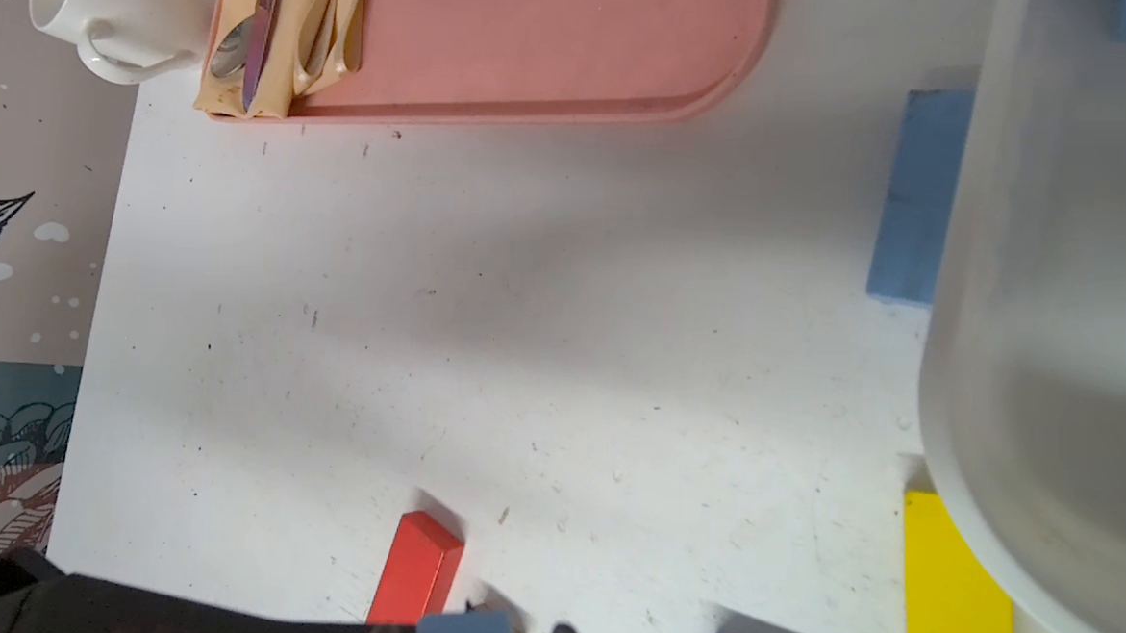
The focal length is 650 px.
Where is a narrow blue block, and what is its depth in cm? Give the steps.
Position in the image: (931, 144)
Endpoints: (897, 302), (943, 92)
Apparent span = sqrt((943 - 897)**2 + (302 - 92)**2) = 215 px
Real span ~ 6.0 cm
Depth = focal length * real span / apparent span = 650 * 6.0 / 215 = 18.1 cm
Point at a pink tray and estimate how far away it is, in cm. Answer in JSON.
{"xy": [597, 9], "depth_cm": 28.4}
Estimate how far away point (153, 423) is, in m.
0.466
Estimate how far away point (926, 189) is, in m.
0.193
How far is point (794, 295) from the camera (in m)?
0.224
